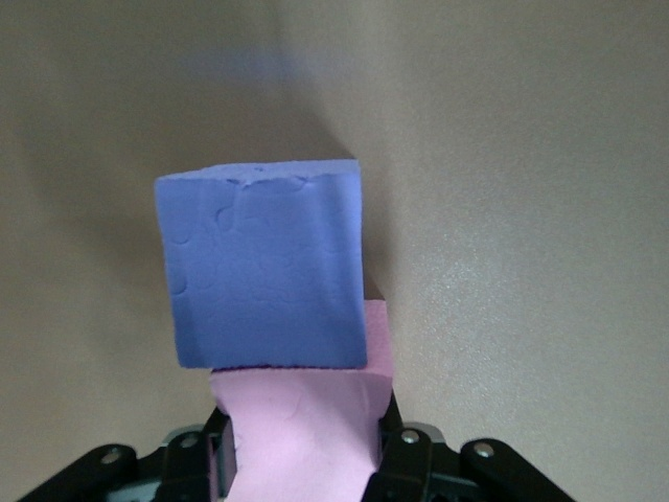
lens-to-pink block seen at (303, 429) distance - 12 centimetres
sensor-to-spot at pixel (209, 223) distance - 10 centimetres
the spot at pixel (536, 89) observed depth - 15 centimetres
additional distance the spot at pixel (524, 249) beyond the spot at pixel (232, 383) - 5 centimetres
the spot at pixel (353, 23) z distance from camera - 15 centimetres
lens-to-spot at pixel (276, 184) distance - 10 centimetres
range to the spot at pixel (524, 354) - 18 centimetres
